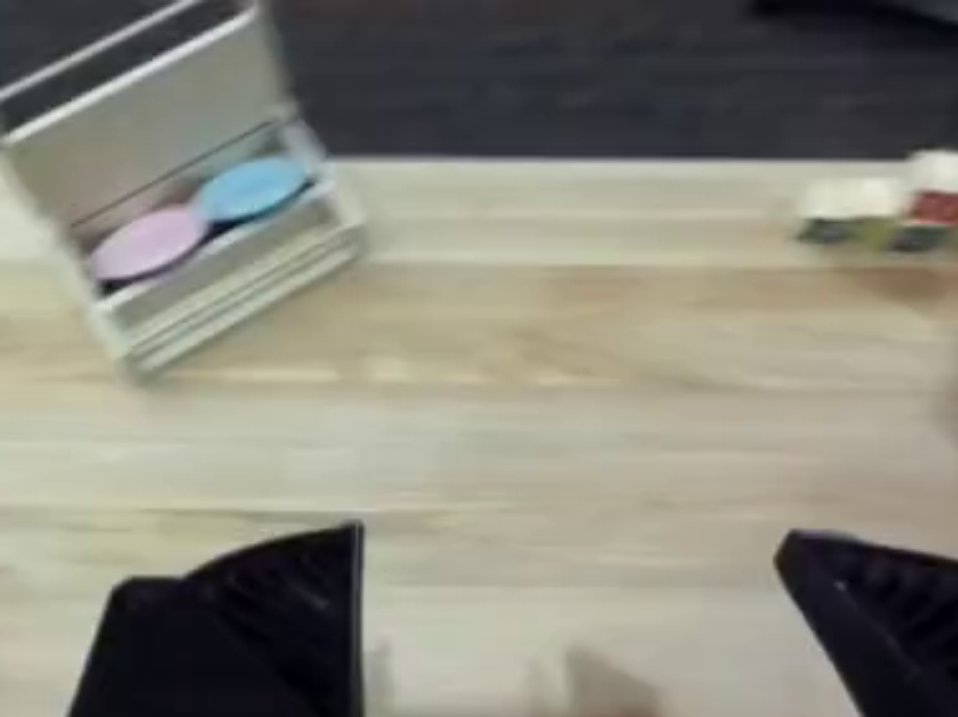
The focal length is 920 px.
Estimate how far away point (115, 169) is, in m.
0.648
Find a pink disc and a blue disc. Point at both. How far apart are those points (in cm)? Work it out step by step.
Pink disc: at (148, 245), depth ≈ 61.2 cm
Blue disc: at (250, 189), depth ≈ 62.3 cm
Gap in the image plane ≈ 7.7 cm
Depth gap = 62.3 - 61.2 = 1.1 cm
Distance = √(gap in the image plane² + depth gap²) = √(7.7² + 1.1²) = 7.8 cm
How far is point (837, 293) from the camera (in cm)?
61.6
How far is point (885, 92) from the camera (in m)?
1.676
